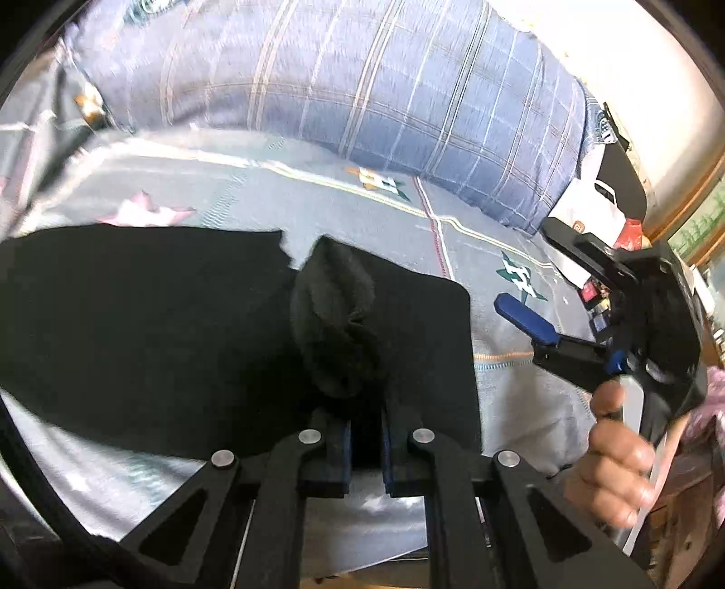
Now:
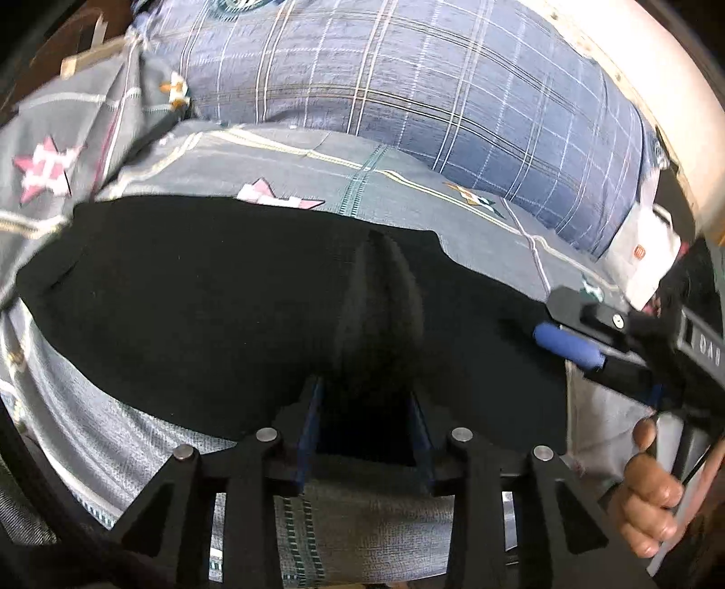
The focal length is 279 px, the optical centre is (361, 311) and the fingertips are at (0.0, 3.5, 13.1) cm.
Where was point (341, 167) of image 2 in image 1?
[226, 168]
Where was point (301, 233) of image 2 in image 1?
[154, 250]
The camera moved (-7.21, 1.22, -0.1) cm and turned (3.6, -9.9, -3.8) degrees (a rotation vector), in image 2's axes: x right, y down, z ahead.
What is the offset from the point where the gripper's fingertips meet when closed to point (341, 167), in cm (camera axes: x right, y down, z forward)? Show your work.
Match in image 1: (226, 168)
Lens distortion: too large to triangulate
Depth ≈ 28.8 cm
Right of the camera ≈ -2.2 cm
Down from the camera ≈ -16.3 cm
From the fingertips = (right, down, depth) - fingertips = (-2.2, -16.3, 28.8) - (0.0, 3.5, 13.1) = (-2.2, -19.8, 15.7) cm
Would closing now pinch that exact spot? no
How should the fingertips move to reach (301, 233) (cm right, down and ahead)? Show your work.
Match in image 1: (154, 250)
Lens distortion: too large to triangulate
Depth ≈ 16.5 cm
Right of the camera ≈ -3.7 cm
Down from the camera ≈ -4.8 cm
From the fingertips = (right, down, depth) - fingertips = (-3.7, -4.8, 16.5) - (0.0, 3.5, 13.1) = (-3.7, -8.3, 3.4) cm
Would closing now pinch that exact spot? no
